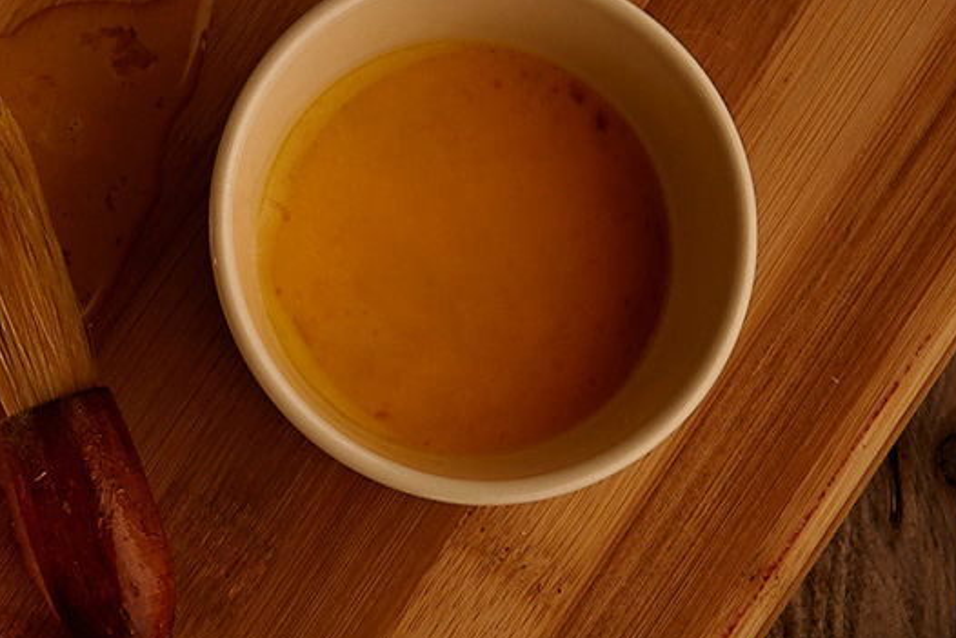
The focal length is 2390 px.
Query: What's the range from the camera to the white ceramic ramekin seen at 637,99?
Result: 39.9 cm
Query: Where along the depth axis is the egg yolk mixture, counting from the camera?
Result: 40.1 cm
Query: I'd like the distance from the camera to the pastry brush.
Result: 39.2 cm
